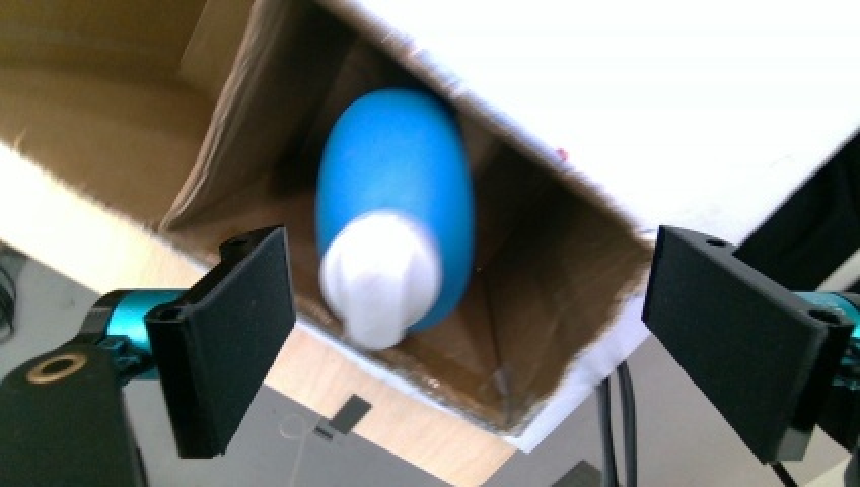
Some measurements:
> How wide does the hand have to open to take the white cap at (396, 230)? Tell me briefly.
Side to side, the width of the white cap at (396, 230) is about 3.4 cm.
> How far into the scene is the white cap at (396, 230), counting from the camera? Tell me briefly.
Relative to the camera, the white cap at (396, 230) sits at a depth of 11.6 cm.
